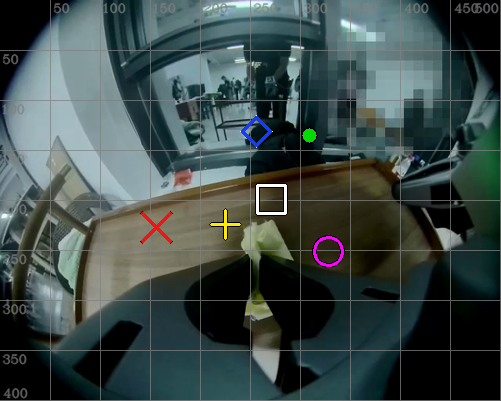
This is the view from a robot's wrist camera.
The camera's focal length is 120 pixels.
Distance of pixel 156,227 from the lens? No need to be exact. It's about 133 mm away.
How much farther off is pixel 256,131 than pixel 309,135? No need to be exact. Something like 213 mm.
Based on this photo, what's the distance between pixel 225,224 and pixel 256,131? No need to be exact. They're about 782 mm apart.
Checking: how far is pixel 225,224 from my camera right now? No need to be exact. Maybe 133 mm.
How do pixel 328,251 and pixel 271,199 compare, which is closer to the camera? Going with pixel 328,251.
